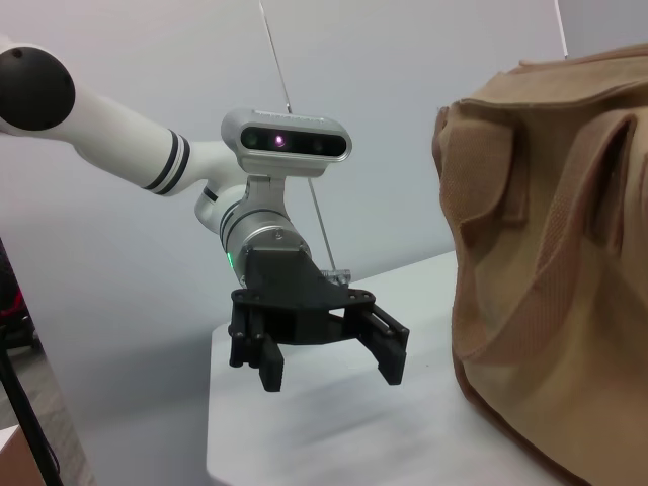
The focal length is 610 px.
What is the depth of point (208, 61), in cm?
81.5
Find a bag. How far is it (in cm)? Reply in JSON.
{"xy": [541, 156], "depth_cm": 35.2}
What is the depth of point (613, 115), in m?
0.262
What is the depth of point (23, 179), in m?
0.782
